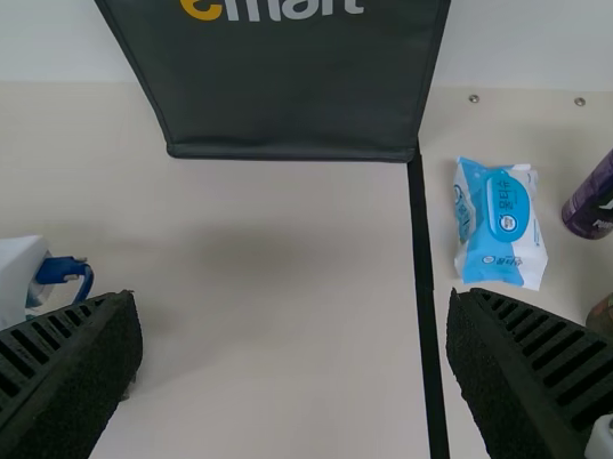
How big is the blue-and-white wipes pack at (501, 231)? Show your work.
True size ≈ 12.2 cm
Endpoints: (501, 167), (501, 280)
Apparent size = 280 − 167 = 113 px
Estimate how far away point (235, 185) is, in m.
0.53
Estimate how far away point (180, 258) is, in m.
0.49
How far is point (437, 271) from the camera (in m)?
0.48
